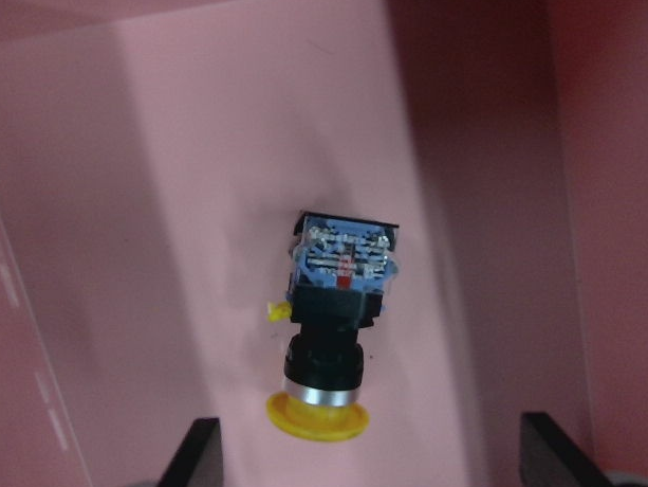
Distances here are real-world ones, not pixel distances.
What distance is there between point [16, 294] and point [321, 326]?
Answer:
approx 11.1 centimeters
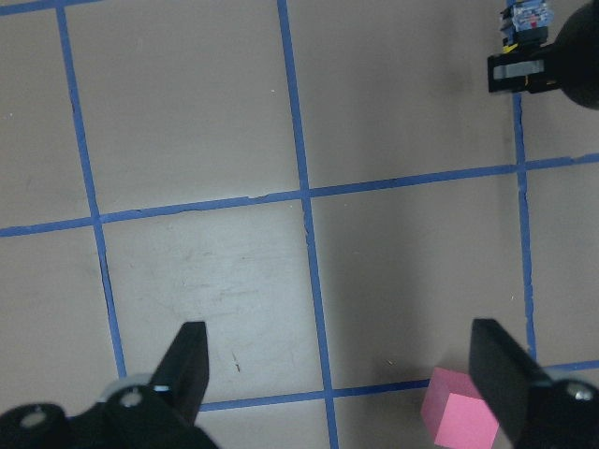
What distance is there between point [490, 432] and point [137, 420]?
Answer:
approx 46.1 centimeters
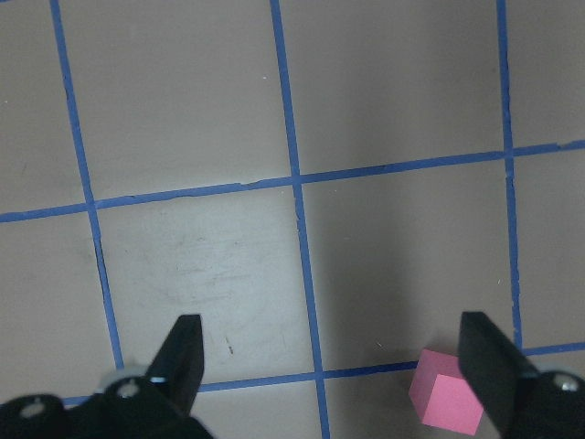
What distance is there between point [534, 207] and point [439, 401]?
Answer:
approx 24.1 centimeters
